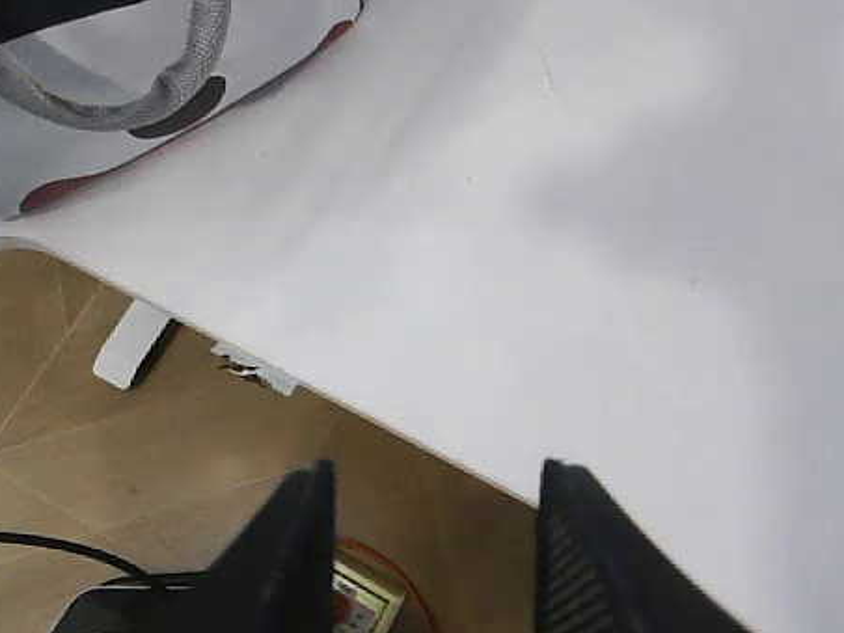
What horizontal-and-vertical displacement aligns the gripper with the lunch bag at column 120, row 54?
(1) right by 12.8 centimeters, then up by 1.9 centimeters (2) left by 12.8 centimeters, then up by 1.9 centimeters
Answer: (2) left by 12.8 centimeters, then up by 1.9 centimeters
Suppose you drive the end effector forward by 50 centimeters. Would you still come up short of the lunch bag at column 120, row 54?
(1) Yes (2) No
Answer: (2) No
